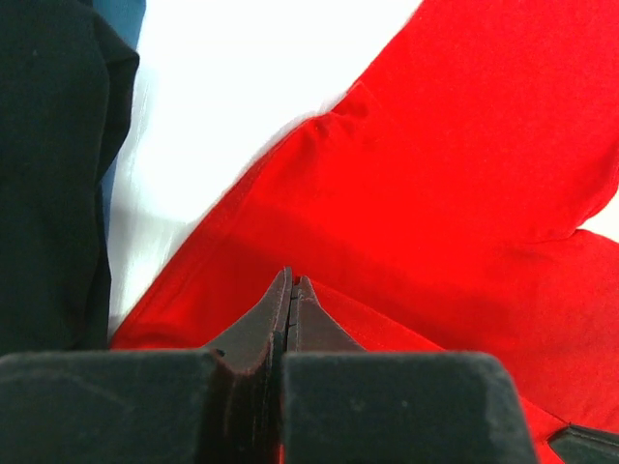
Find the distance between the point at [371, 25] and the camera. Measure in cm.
18.0 cm

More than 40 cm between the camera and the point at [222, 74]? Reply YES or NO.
NO

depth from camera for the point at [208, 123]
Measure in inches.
6.7 in

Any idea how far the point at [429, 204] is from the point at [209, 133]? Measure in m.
0.123 m

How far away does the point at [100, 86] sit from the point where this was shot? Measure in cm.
11.6 cm

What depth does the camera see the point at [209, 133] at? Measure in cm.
17.0 cm

